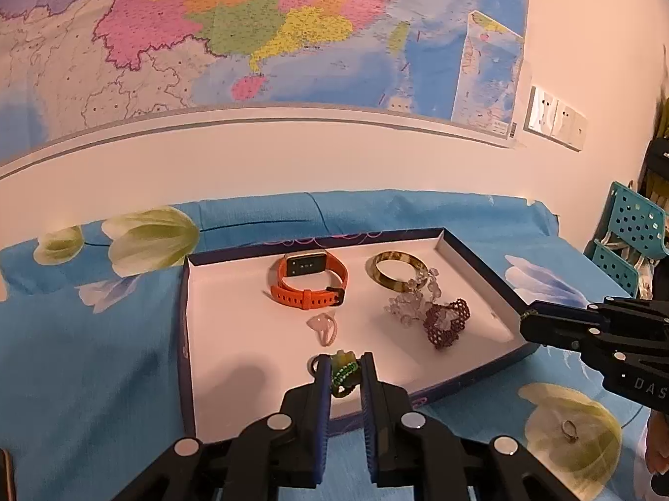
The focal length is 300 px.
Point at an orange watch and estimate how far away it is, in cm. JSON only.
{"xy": [298, 264], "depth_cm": 28.8}
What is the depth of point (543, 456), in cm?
16.4
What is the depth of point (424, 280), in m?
0.302
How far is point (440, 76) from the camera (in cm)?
32.2
